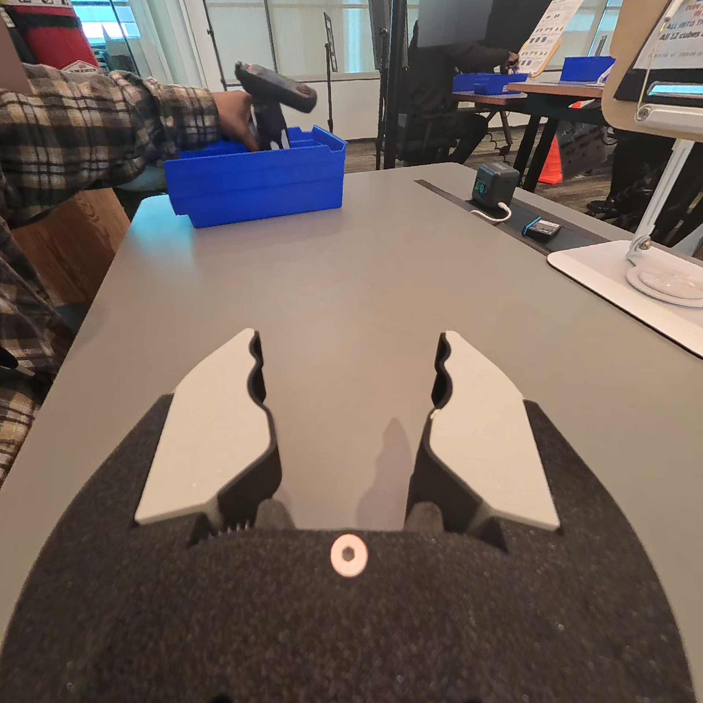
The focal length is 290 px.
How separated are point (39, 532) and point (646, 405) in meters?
0.431

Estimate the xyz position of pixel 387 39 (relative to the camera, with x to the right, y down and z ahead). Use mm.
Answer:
(194, -1676, 1584)

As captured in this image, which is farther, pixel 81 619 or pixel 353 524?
pixel 353 524

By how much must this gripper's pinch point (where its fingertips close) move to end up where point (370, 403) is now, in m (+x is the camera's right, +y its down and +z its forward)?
(0.015, 0.052, 0.097)

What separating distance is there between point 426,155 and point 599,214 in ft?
5.024

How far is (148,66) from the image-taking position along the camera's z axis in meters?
3.398

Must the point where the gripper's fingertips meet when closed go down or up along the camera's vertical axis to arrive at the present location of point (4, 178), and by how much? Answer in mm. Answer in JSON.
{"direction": "up", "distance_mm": 194}

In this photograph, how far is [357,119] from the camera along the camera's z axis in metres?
4.522

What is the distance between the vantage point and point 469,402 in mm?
86

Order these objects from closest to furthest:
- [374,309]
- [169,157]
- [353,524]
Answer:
[353,524], [374,309], [169,157]

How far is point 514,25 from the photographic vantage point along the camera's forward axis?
2.399m

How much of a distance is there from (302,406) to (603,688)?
0.703 feet

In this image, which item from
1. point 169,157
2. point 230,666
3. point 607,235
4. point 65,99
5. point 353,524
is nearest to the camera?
point 230,666

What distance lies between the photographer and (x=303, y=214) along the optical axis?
54.0 cm

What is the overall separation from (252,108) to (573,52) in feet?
23.992

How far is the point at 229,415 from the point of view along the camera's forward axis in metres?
0.080

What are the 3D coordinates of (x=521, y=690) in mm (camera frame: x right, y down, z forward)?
(21, 42, 37)

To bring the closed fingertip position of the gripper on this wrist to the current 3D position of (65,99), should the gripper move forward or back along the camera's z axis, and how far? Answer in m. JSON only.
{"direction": "forward", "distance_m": 0.212}

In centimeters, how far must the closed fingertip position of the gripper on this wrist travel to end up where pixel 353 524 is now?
11.9

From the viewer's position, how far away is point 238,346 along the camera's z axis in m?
0.109

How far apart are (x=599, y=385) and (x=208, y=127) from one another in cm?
64.5

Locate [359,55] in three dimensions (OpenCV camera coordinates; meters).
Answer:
(0.104, -4.113, 4.098)

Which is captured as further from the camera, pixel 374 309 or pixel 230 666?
pixel 374 309

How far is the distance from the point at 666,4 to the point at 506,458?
482 millimetres

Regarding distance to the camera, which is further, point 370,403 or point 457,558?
point 370,403

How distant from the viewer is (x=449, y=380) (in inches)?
3.73

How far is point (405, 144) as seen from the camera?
7.156 feet
